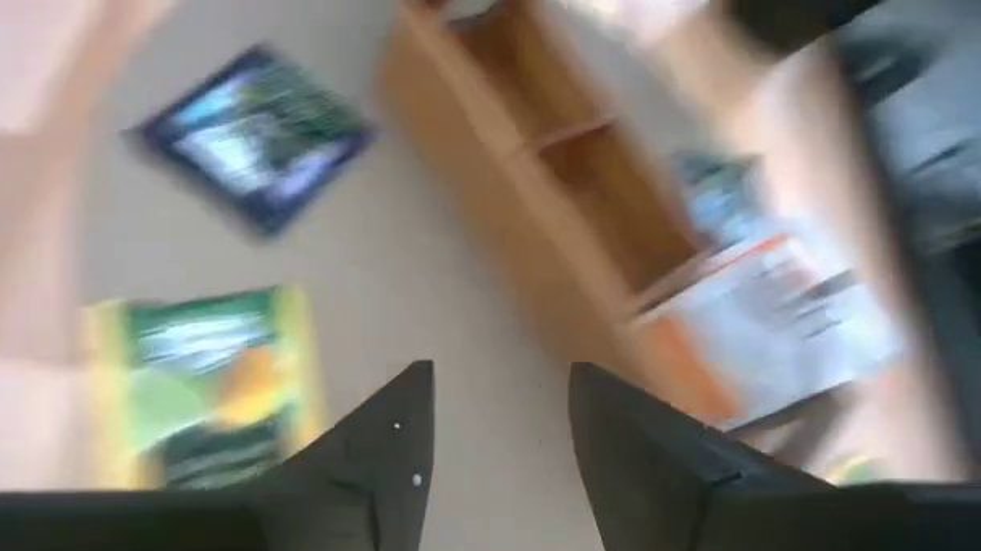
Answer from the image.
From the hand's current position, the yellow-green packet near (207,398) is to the left.
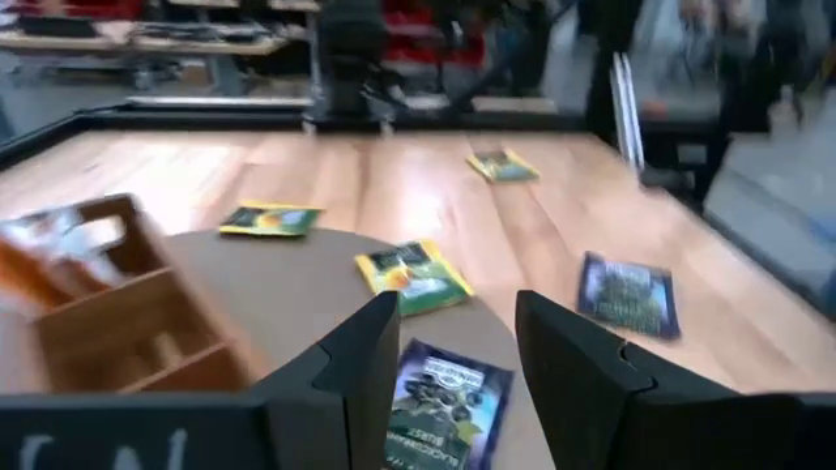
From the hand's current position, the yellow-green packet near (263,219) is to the left.
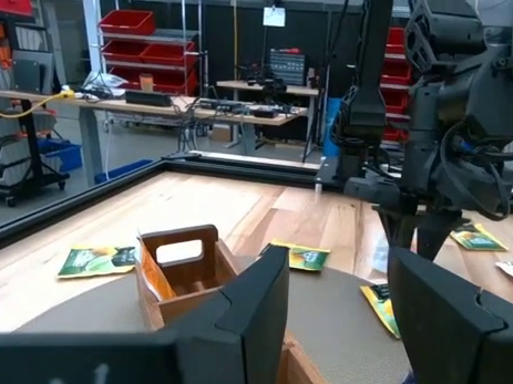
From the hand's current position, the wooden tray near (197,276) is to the left.
